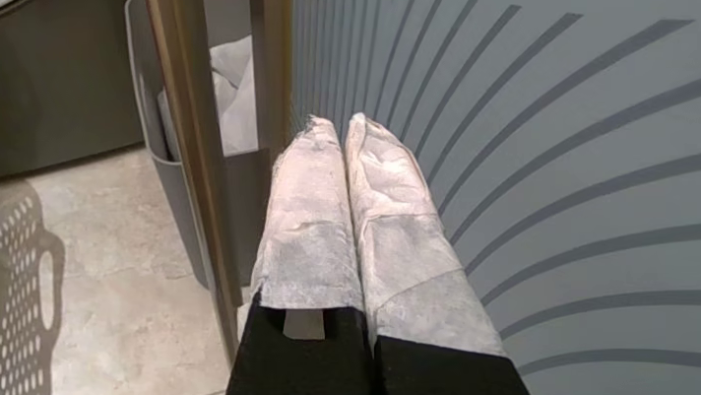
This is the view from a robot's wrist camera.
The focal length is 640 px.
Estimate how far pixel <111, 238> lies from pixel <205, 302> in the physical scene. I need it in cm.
around 16.1 cm

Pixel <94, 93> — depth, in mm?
around 788 mm

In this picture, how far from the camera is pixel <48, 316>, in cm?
around 77.2 cm

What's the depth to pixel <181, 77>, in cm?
around 29.2 cm

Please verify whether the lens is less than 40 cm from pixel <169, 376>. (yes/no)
no

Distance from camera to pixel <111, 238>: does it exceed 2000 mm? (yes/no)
no

